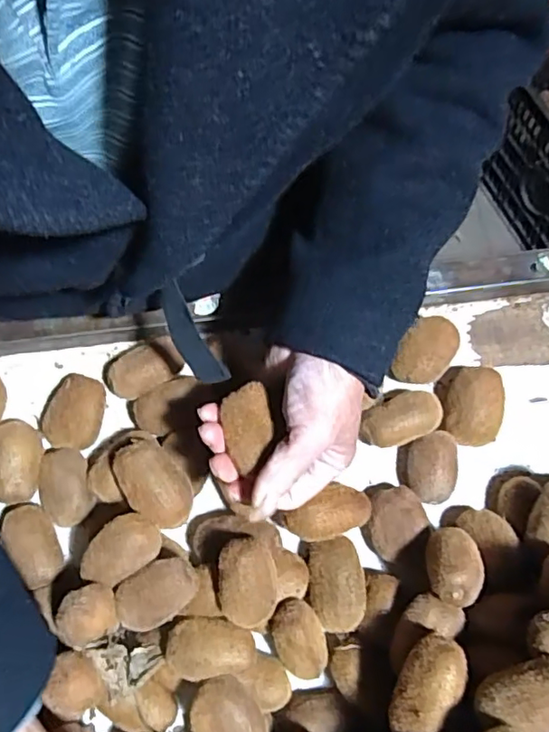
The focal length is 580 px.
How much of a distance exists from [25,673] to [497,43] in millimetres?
457

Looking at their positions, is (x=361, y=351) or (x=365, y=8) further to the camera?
(x=361, y=351)

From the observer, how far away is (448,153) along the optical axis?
1.210 ft

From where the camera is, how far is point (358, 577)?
43.2 centimetres

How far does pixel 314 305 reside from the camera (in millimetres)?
362

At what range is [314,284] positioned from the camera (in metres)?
0.366

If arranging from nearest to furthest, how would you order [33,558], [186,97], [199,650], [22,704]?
1. [186,97]
2. [22,704]
3. [199,650]
4. [33,558]

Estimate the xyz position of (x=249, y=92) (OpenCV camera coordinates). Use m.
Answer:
(-0.009, -0.090, 0.209)

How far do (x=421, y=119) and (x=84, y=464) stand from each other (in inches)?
13.65

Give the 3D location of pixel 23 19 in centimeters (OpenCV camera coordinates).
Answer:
(-8.7, -11.7, 21.2)

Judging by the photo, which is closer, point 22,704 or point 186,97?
point 186,97

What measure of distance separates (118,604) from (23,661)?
3.18 inches

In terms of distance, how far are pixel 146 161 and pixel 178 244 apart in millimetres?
42

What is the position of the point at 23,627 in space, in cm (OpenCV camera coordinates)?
(-15.9, 16.6, 33.7)

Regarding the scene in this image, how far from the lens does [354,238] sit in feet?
1.189

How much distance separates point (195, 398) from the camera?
48.0 centimetres

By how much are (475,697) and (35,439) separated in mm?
380

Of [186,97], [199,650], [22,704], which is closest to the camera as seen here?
[186,97]

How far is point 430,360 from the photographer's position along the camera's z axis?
49.5cm

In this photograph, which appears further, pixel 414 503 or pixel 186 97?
pixel 414 503

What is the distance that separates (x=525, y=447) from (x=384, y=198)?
0.290m

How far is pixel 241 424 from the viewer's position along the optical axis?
1.221 ft

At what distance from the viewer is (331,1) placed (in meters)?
0.197
